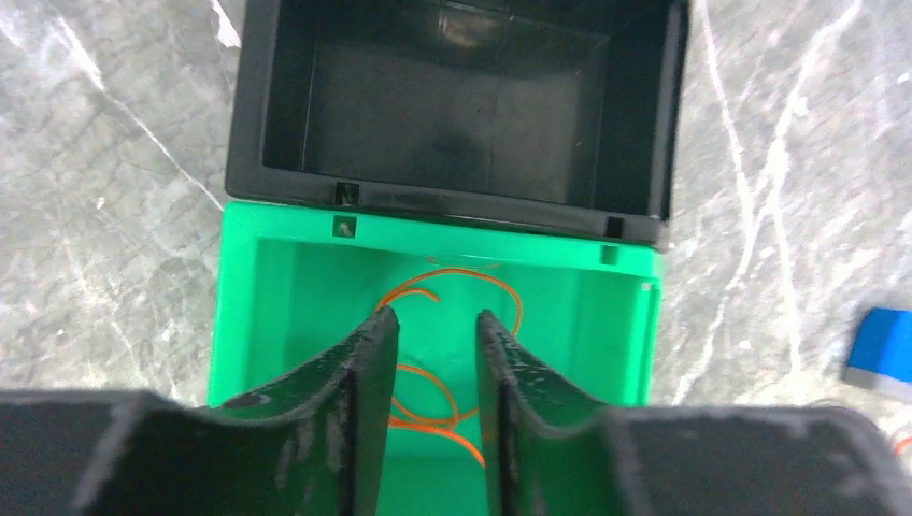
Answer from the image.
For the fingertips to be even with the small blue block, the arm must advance 3.8 centimetres.
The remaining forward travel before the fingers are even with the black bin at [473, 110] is 11.9 centimetres.
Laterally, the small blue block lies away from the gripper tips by 24.6 centimetres to the right.
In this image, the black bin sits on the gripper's right.
